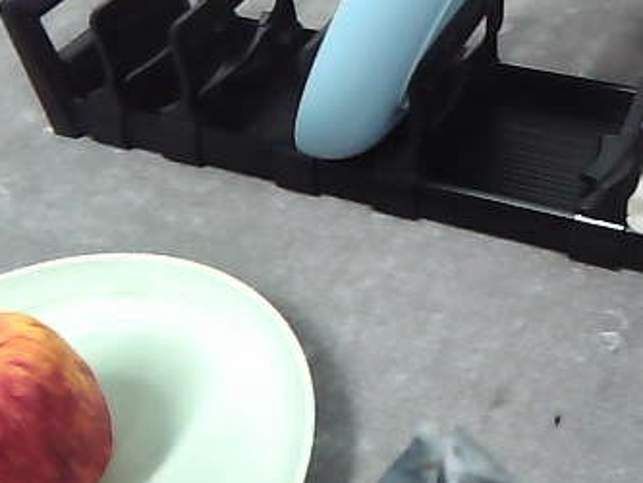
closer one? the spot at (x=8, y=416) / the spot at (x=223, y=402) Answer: spot at (x=8, y=416)
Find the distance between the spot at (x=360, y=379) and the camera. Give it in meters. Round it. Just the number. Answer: 0.35
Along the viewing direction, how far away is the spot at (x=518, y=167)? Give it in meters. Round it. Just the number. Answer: 0.43
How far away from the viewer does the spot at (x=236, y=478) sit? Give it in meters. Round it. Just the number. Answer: 0.32
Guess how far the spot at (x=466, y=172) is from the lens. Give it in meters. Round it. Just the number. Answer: 0.43
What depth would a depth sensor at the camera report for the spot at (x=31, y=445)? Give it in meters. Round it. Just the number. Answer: 0.29
